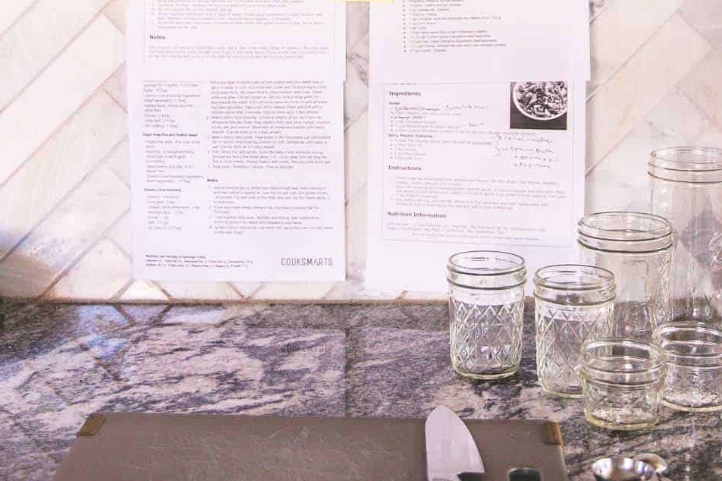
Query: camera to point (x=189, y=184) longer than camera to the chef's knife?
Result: yes
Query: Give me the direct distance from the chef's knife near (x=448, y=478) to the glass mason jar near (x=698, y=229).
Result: approx. 0.41 metres
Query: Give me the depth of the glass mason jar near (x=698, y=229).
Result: approx. 1.53 metres
